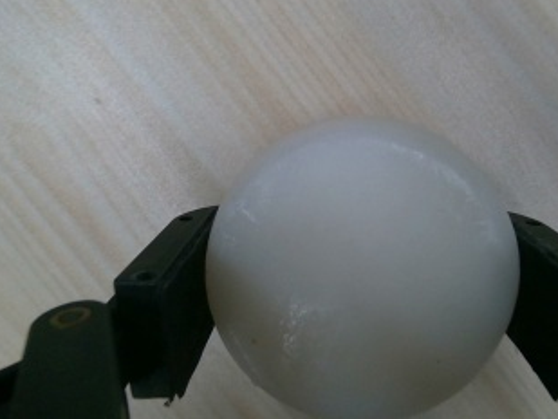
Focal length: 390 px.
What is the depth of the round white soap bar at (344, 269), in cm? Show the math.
Real span ≈ 6.1 cm
Opposite edges: (208, 269), (517, 269)
Span in pixels = 517 − 208 = 309 px
Depth = focal length × real span ÷ span in pixels = 390 × 6.1 ÷ 309 = 7.7 cm
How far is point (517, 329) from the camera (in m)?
0.084
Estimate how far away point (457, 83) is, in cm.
10.5
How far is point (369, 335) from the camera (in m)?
0.075
